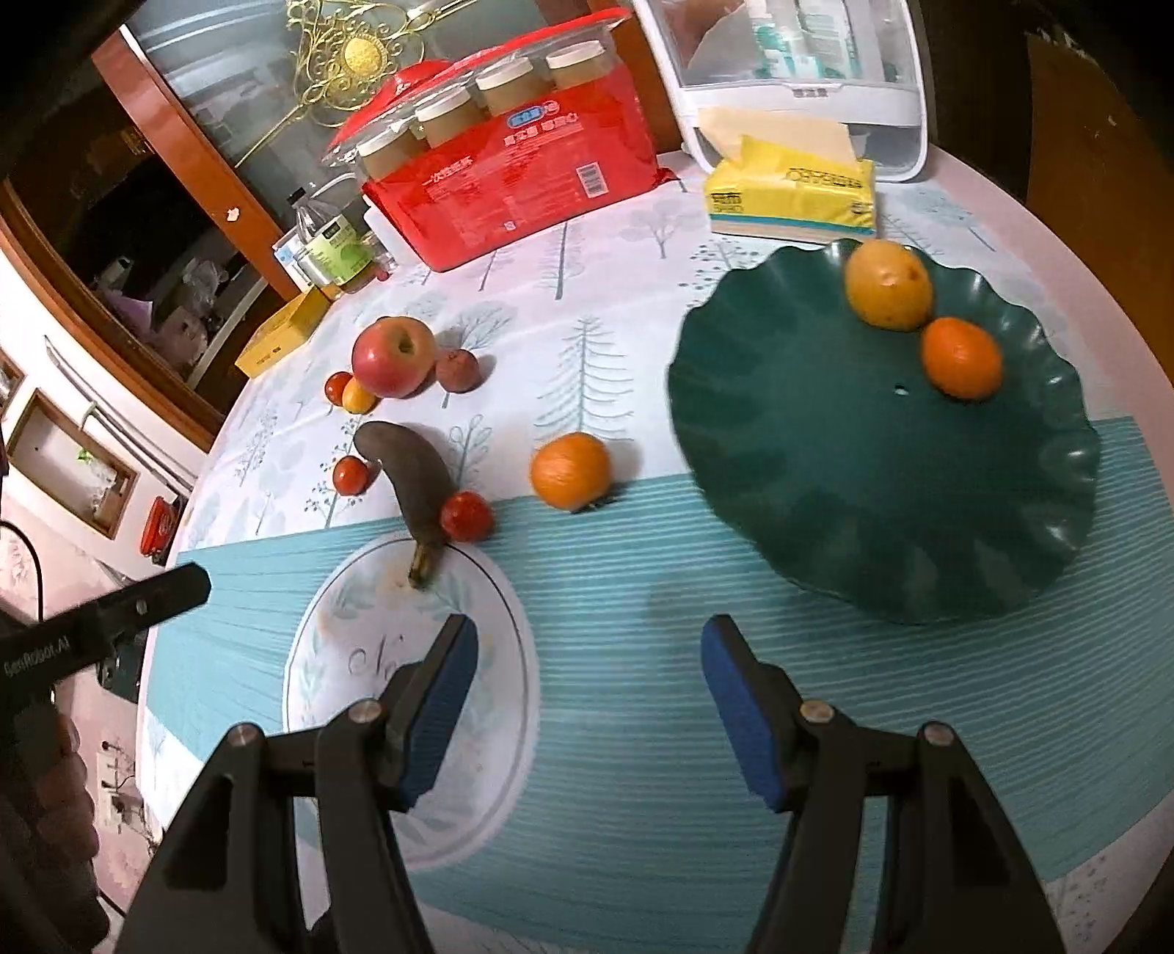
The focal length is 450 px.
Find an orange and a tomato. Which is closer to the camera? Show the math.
Orange: pixel (572, 468), depth ≈ 20.3 cm
Tomato: pixel (467, 518), depth ≈ 23.0 cm
Compare the depths: 20.3 < 23.0
Answer: orange
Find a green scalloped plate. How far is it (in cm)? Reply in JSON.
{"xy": [894, 498], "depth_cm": 16.6}
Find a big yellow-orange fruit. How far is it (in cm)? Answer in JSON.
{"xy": [886, 279], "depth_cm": 17.8}
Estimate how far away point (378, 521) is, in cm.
28.4
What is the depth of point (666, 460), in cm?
22.6
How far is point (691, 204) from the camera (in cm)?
35.3
